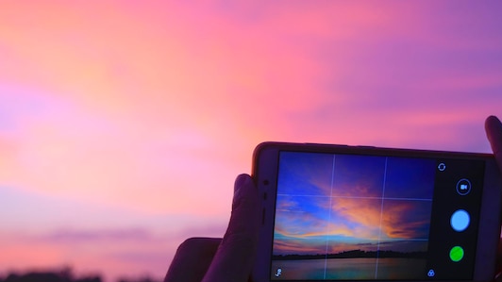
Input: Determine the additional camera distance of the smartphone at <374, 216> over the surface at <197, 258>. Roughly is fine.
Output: Roughly 0.09 m
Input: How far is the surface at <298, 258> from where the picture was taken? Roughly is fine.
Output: Roughly 0.55 m
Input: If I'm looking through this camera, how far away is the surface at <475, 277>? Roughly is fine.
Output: Roughly 0.59 m
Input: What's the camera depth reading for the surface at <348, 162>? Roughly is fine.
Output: Roughly 0.56 m
